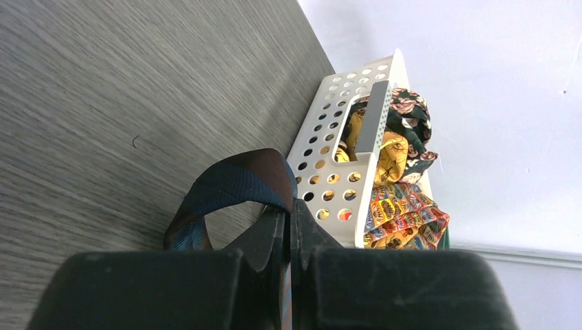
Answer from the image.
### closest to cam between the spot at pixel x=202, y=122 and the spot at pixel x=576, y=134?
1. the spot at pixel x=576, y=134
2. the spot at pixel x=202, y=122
2

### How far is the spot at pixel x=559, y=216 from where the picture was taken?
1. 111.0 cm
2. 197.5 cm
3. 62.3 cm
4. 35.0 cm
3

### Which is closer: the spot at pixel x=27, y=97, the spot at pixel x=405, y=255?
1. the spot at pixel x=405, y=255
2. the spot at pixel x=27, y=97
1

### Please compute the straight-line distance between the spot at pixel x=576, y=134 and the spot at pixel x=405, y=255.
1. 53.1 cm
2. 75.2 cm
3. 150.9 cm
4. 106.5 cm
1

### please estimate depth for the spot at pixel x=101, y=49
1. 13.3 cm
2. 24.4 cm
1

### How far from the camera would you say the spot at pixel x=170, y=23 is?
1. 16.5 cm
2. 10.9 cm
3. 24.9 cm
1

